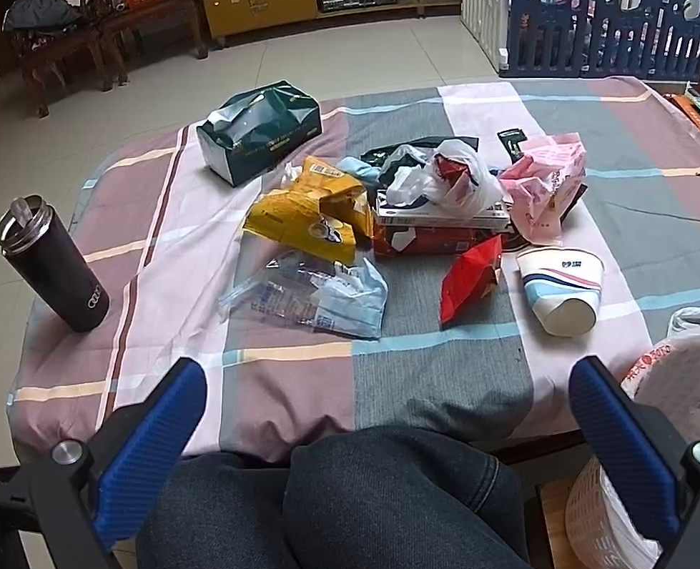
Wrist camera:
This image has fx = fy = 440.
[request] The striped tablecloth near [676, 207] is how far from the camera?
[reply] 44.5 centimeters.
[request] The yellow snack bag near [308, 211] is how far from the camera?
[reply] 40.7 centimeters.
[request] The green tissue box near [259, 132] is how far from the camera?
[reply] 54.7 centimeters.
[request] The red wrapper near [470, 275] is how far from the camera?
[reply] 38.0 centimeters.
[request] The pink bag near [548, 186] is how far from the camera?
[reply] 41.1 centimeters.
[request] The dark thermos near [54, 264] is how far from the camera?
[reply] 37.7 centimeters.
